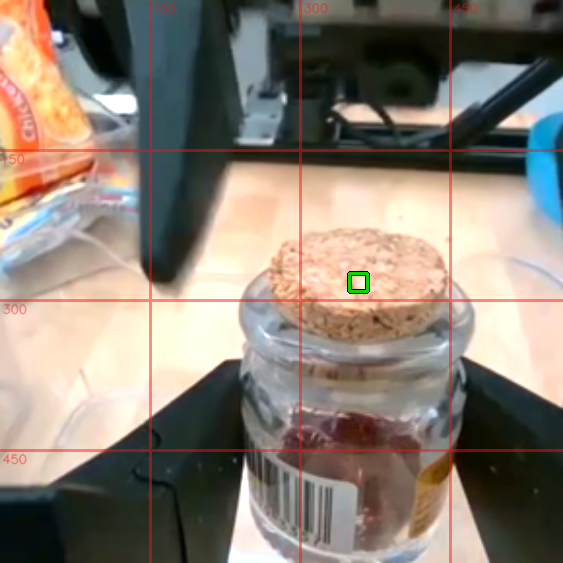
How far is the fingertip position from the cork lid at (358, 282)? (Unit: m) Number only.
0.038
